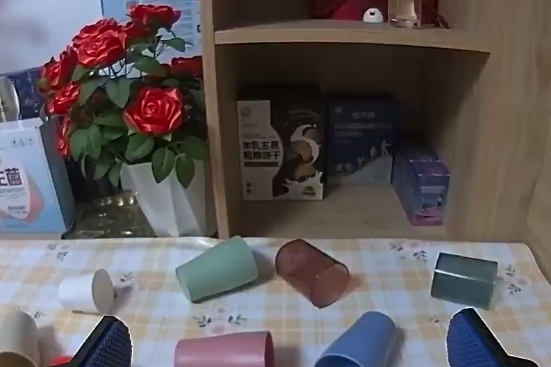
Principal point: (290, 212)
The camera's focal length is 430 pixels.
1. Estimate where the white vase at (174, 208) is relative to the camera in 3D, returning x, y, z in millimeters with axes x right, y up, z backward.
(-183, -2, -697)
